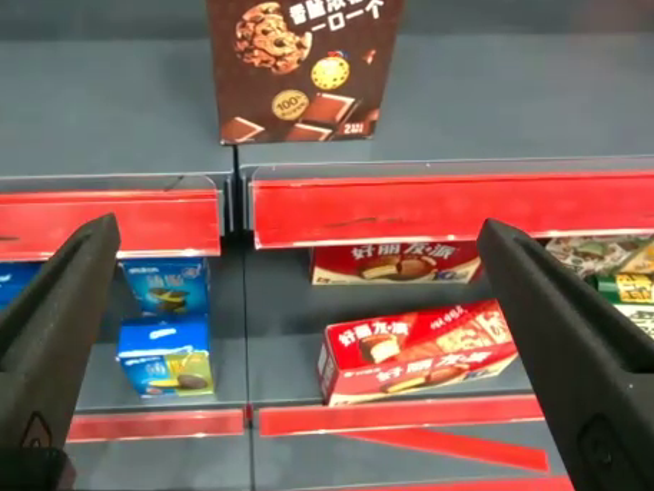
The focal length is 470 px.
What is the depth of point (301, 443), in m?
0.863
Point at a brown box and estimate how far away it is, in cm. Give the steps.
Position in the image: (305, 60)
Edge pixels: (213, 66), (389, 66)
Size in pixels = 389 − 213 = 176 px
Real size ≈ 9.6 cm
Depth = focal length × real size ÷ size in pixels = 470 × 9.6 ÷ 176 = 25.6 cm
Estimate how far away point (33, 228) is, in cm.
26.7
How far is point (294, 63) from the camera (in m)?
0.247
